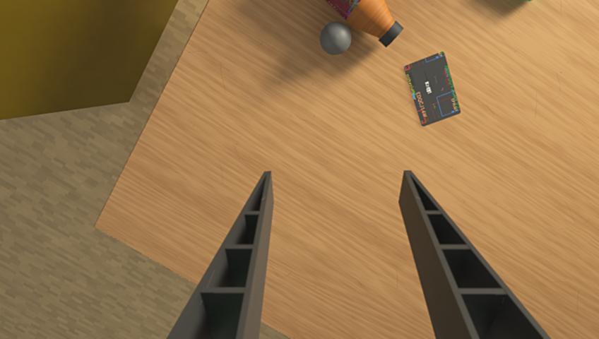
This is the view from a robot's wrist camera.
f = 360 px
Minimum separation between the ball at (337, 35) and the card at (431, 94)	80 mm
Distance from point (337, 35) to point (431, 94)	153 mm
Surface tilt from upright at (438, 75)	90 degrees
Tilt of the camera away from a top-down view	15 degrees
